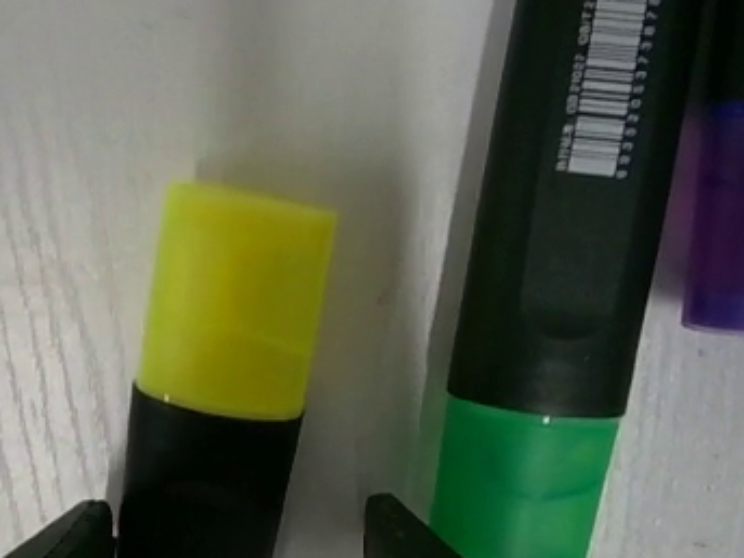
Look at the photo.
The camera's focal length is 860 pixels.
Assuming grippers parked at each side edge of the image and the closer one picks things up, will the left gripper pick up the yellow cap near (243, 258)?
Yes.
If the camera pans steadily, which direction, left or right, keeps the yellow cap near (243, 258) in view the longest?
Left.
